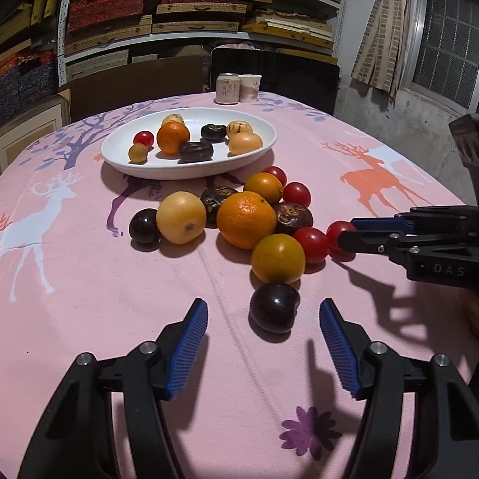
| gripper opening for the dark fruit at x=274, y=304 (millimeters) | 29 |
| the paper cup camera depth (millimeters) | 518 |
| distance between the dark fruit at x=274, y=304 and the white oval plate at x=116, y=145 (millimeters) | 315 |
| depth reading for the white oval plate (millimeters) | 263 |
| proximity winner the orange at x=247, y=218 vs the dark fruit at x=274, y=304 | dark fruit |
